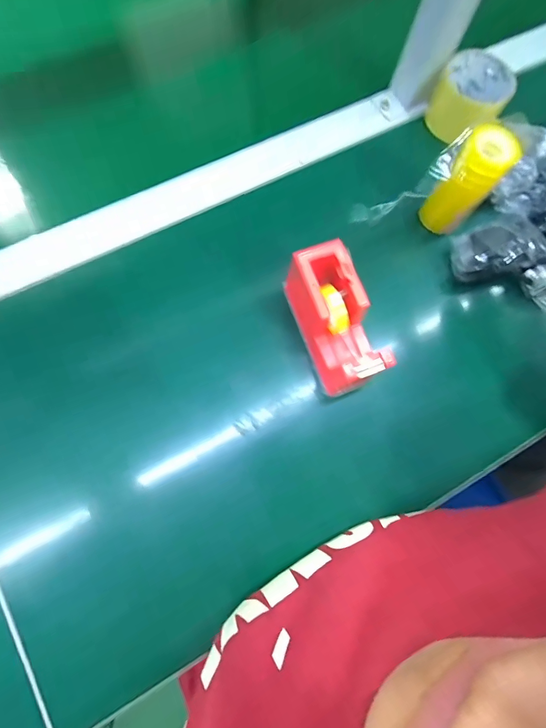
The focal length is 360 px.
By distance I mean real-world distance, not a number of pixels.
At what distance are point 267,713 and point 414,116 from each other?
2.017ft

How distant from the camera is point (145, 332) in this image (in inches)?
18.28

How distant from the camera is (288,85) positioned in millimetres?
736

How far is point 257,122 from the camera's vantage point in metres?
0.796

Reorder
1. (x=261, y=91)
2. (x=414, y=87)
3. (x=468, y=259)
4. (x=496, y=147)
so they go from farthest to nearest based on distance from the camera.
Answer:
1. (x=261, y=91)
2. (x=414, y=87)
3. (x=468, y=259)
4. (x=496, y=147)

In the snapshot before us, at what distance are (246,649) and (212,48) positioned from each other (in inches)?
35.47

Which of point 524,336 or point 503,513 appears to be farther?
point 524,336

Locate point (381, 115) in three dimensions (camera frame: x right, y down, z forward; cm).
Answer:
(14.5, -33.0, 47.3)

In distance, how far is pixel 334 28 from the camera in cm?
63.7

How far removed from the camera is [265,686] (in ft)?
0.664

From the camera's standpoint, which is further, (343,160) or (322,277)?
(343,160)

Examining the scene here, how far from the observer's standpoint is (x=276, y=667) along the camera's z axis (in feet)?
0.695

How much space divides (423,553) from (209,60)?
866 millimetres

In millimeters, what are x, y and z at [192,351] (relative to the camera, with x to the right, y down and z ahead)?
(-110, -16, 485)

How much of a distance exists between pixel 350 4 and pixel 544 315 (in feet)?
2.013

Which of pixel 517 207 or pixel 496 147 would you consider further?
pixel 517 207

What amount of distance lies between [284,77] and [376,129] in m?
0.381

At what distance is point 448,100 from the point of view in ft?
1.359

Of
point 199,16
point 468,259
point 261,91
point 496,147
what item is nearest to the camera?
point 496,147

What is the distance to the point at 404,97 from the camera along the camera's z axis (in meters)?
0.457

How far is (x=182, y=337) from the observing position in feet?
1.572

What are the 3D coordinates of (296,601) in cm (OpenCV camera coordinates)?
(1.7, 16.7, 25.1)

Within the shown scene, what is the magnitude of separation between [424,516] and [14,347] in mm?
442
